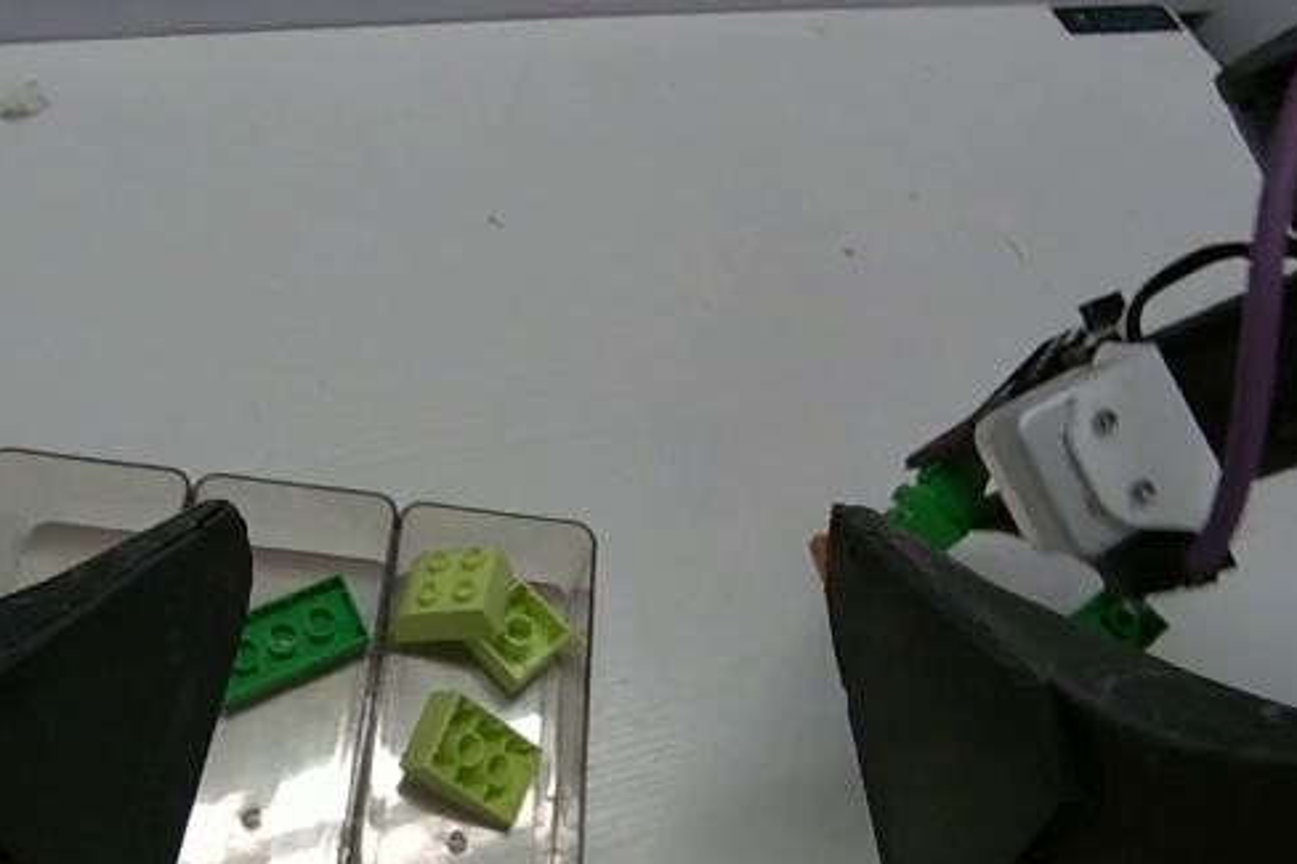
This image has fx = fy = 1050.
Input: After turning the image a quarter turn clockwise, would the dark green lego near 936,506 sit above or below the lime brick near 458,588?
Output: Below
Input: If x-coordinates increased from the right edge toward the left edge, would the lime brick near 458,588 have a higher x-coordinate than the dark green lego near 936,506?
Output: Yes
